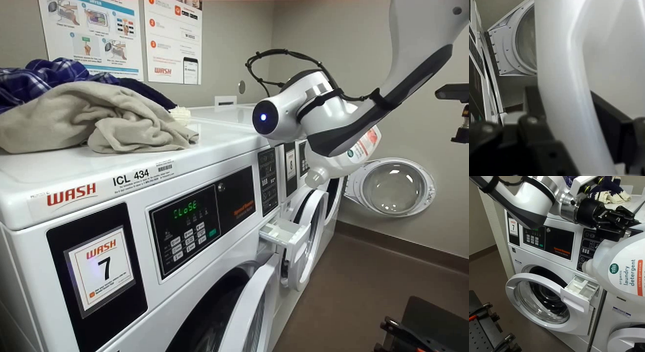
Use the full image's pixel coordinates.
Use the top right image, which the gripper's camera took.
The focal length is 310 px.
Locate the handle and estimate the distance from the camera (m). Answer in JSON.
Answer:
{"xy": [554, 55], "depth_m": 0.160}

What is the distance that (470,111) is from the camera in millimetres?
439

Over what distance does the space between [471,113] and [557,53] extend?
312 millimetres

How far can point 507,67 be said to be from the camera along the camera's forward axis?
1549 millimetres

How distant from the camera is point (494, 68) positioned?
153.8 centimetres

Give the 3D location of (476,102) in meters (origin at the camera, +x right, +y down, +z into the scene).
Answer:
(-0.133, 0.025, 0.499)

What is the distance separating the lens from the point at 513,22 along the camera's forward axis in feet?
4.785

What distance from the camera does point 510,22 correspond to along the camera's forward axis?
145.5 centimetres

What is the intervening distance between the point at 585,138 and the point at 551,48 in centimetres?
4.9

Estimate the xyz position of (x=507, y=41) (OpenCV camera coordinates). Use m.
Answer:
(-0.241, -0.230, 1.492)

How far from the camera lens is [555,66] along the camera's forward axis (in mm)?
158

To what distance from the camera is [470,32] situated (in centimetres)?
81.8

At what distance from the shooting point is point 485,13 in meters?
1.469
